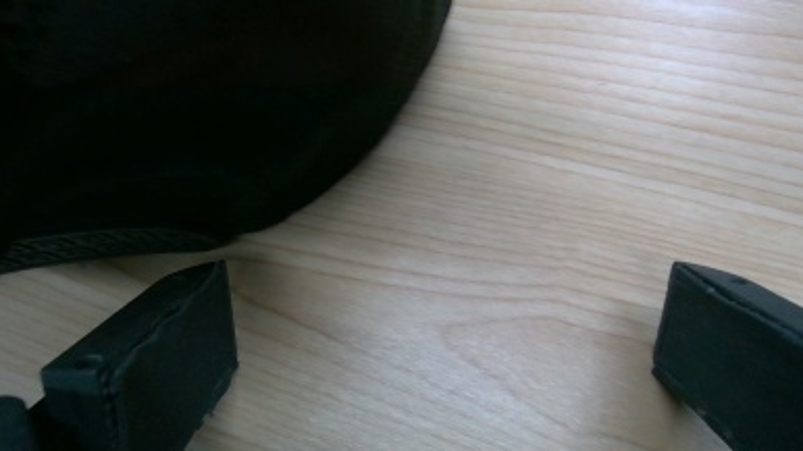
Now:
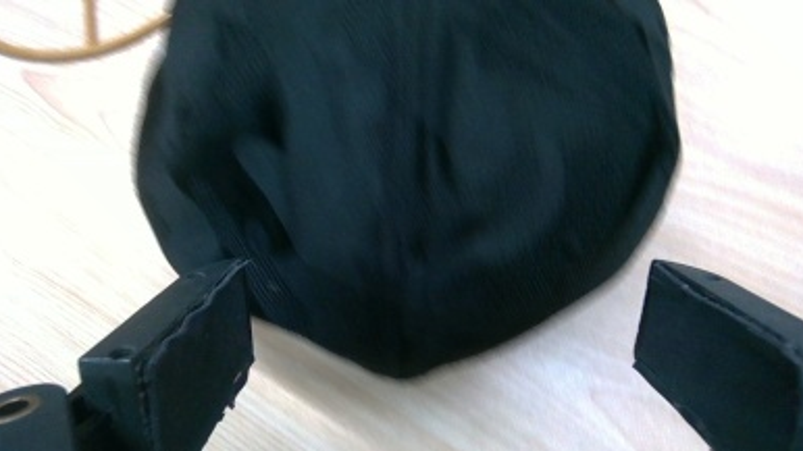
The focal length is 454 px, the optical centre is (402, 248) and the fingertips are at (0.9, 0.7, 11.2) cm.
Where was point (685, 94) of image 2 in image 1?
out of view
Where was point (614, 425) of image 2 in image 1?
[496, 380]
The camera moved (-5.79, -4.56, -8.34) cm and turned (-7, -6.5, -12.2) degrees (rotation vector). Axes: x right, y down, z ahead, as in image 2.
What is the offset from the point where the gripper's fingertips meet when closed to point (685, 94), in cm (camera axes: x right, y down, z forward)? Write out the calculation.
In image 1: out of view, so can't triangulate
Depth ≈ 23.4 cm
Right of the camera ≈ 14.7 cm
Down from the camera ≈ -8.1 cm
From the fingertips = (right, down, depth) - fingertips = (14.7, -8.1, 23.4) - (0.9, 0.7, 11.2) = (13.8, -8.8, 12.2) cm
Is that point where the fingertips would close? no
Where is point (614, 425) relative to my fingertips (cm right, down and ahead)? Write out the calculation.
In image 1: (496, 380)
Lens distortion: small
Corrected for the turn = (496, 380) rotated by (7, 6.5, 12.2) degrees = (523, 347)
Parallax in x = 523 - 614 = -91 px
Pixels from centre = 523 - 402 = 121 px
Depth = (focal length * move right - pixels from centre * move ahead) / parallax = (454 * (-5.79) - 121 * (-8.34)) / (-91) = (-2628.66 - (-1009.14)) / (-91) = -1619.52 / (-91) = 17.8 cm
Right of the camera = (x - centre x) * depth / focal length = (614 - 402) * 17.8 / 454 = 8.3 cm
Down from the camera = (y - centre y) * depth / focal length = (425 - 248) * 17.8 / 454 = 6.9 cm
From the fingertips = (right, down, depth) - fingertips = (8.3, 6.9, 17.8) - (0.9, 0.7, 11.2) = (7.4, 6.2, 6.6) cm
Is that point where the fingertips would close? no
